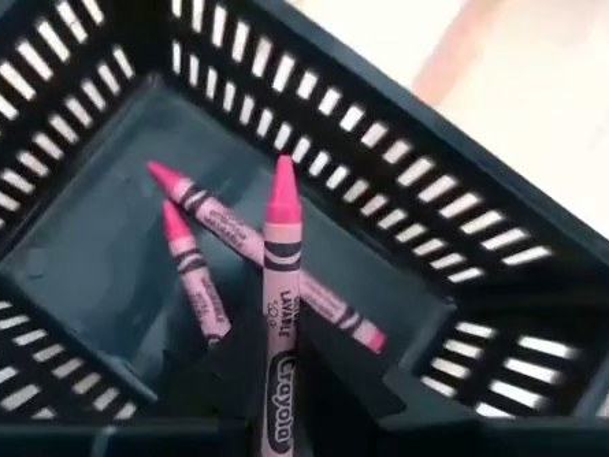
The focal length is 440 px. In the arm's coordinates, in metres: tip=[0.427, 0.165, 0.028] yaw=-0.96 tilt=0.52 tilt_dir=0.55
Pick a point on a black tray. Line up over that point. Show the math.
Black tray: at (14, 152)
Going straight down, the gripper lands at: (271, 323)
Error right in the image ~ -0.074 m
Error up in the image ~ 0.046 m
Image right, in the arm's axes = (cos(yaw), sin(yaw)) = (cos(-0.96), sin(-0.96)) = (0.574, -0.819)
Image up, in the arm's axes = (-sin(yaw), cos(yaw)) = (0.819, 0.574)
Move = error right * image right + error up * image up = -0.074 * (0.574, -0.819) + 0.046 * (0.819, 0.574) = (-0.005, 0.087) m
New position = tip + move = (0.427, 0.165) + (-0.005, 0.087) = (0.422, 0.252) m
Distance to move = sqrt((-0.005)**2 + 0.087**2) = 0.087 m
Lined up already (within 0.02 m)? 0.087 >= 0.02, so no
